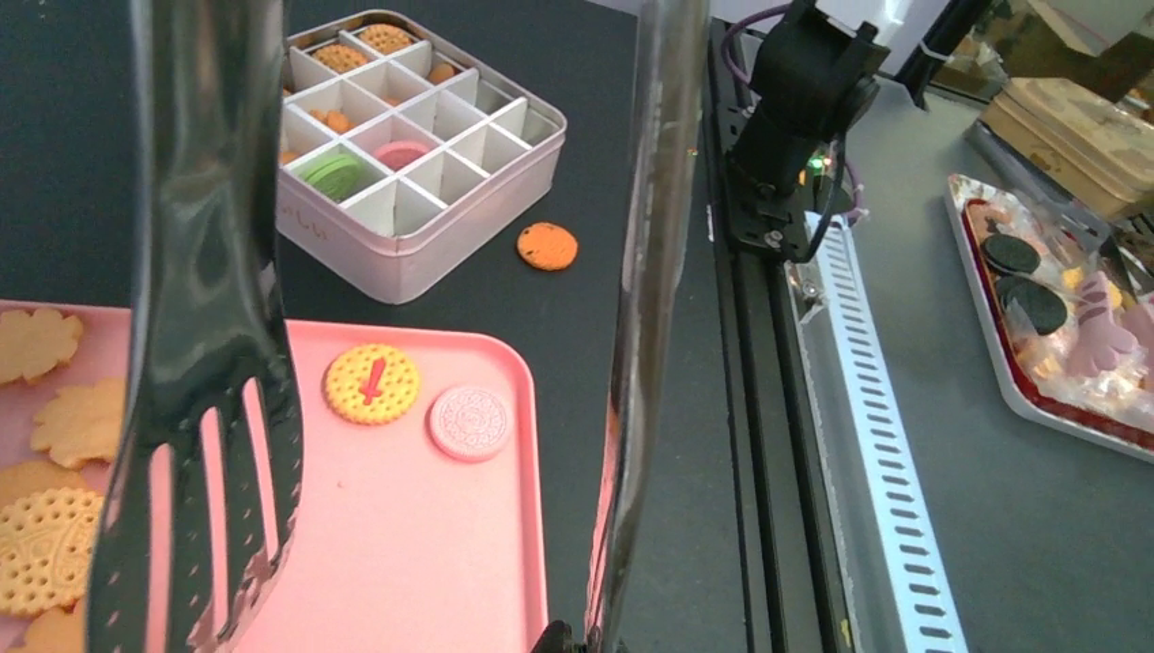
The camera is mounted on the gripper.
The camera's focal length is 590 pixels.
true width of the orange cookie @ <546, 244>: 42mm
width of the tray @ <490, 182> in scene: 155mm
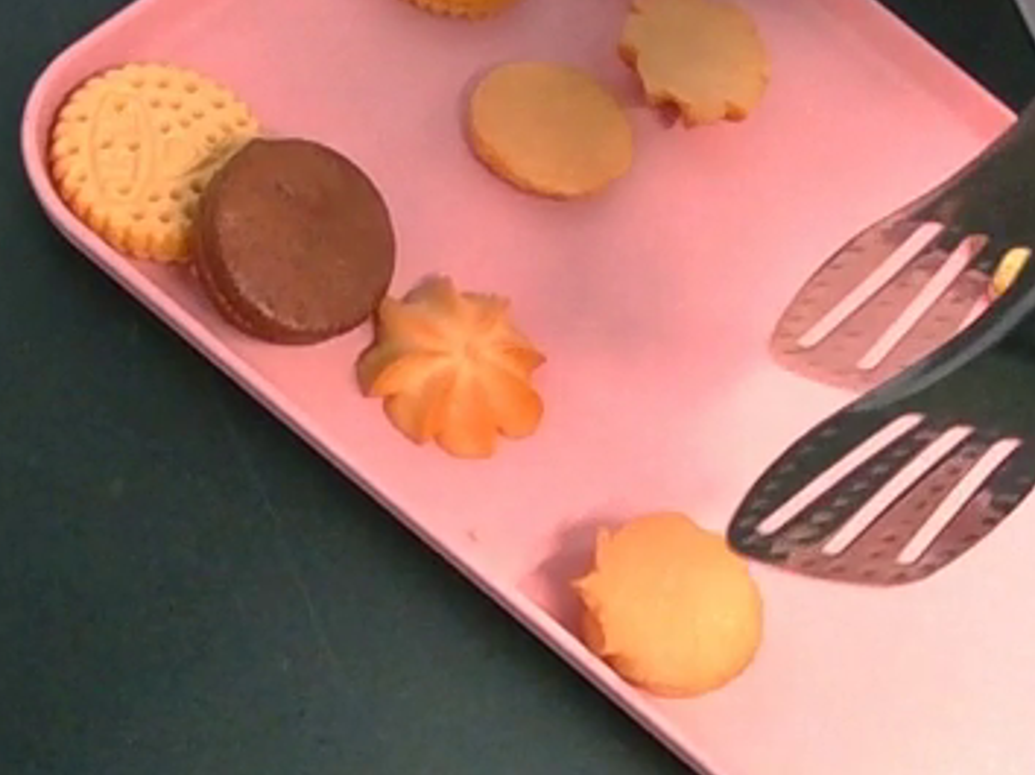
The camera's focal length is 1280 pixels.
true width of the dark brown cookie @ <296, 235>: 42mm
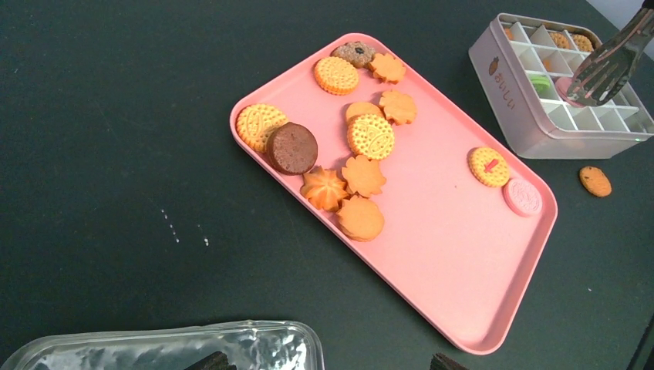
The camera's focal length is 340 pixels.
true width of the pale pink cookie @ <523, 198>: 44mm
